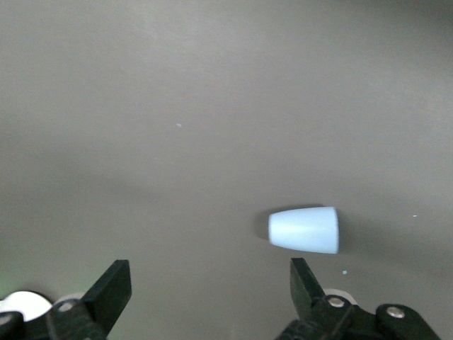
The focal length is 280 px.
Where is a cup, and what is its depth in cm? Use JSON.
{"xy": [308, 229], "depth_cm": 44.4}
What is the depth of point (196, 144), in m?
0.502
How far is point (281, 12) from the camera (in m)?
0.437
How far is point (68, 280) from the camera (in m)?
0.602
